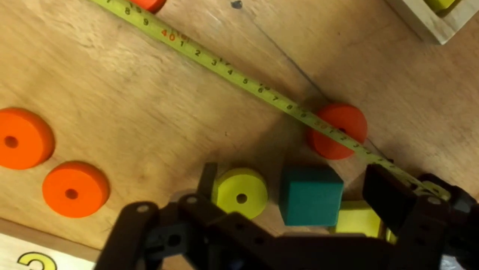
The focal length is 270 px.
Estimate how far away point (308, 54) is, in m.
0.163
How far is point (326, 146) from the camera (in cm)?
17.0
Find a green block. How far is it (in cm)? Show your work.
Position in the image: (311, 184)
Edges: (310, 225), (311, 166)
Apparent span = sqrt((311 - 310)**2 + (225 - 166)**2) = 59 px
Real span ~ 3.7 cm
Depth = focal length * real span / apparent span = 270 * 3.7 / 59 = 16.9 cm
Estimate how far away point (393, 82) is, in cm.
17.2
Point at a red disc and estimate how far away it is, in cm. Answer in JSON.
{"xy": [343, 115], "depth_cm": 16.6}
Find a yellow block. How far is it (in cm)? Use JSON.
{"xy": [358, 218], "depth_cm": 19.2}
